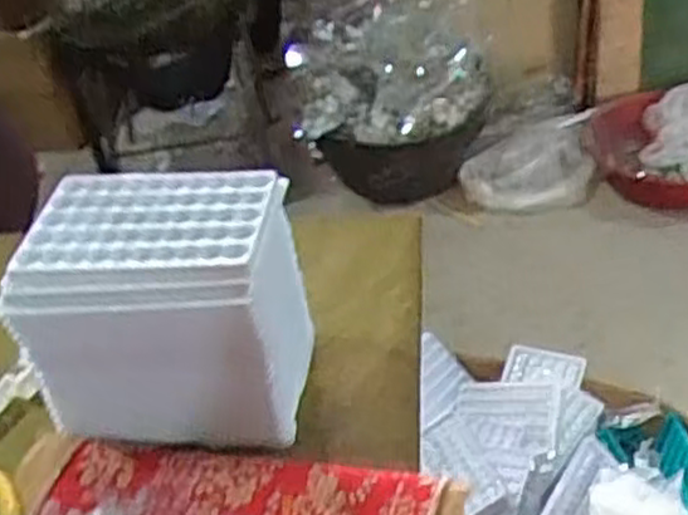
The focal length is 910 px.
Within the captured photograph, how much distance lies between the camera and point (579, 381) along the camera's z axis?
1010 mm

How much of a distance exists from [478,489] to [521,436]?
7.8 centimetres

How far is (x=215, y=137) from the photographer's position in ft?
6.867

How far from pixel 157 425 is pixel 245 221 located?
126 millimetres

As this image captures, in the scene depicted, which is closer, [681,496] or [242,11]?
[681,496]

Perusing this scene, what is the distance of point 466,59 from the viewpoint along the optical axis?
5.782 feet

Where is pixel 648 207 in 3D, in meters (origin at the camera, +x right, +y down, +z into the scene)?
(0.594, -0.097, 1.745)

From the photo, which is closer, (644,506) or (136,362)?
(136,362)

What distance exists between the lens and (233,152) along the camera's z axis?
2.150 m

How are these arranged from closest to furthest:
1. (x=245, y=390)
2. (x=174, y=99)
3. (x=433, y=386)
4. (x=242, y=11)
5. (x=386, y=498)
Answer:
(x=386, y=498), (x=245, y=390), (x=433, y=386), (x=242, y=11), (x=174, y=99)

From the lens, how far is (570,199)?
1.789 m

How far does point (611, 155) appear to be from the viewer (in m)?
1.790

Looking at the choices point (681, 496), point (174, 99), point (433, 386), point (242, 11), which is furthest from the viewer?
point (174, 99)

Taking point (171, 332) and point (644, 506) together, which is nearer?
point (171, 332)

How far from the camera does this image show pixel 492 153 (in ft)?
6.087

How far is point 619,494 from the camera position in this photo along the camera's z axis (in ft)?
2.946

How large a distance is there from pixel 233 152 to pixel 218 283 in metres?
1.755

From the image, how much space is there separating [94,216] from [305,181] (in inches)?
78.66

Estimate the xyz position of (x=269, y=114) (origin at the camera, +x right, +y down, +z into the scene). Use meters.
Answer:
(-0.176, -0.339, 2.163)

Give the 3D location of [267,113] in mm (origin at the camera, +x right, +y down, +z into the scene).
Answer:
(-179, -338, 2139)

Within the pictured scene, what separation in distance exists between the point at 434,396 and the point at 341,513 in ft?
2.052

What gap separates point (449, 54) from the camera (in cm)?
175.9

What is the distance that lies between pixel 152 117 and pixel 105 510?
1674 mm
